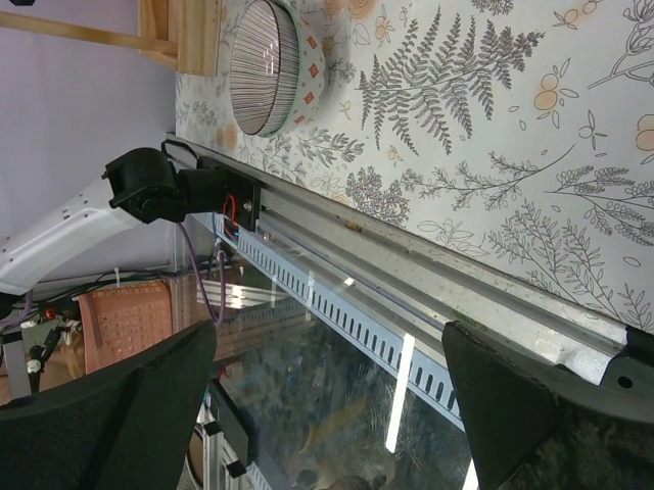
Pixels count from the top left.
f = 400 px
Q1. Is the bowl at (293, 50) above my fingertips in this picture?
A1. Yes

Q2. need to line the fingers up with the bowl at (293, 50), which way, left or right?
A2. Left

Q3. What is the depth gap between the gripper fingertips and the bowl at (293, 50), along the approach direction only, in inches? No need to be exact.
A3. 10 in

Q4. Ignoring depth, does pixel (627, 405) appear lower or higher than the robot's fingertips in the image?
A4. Lower

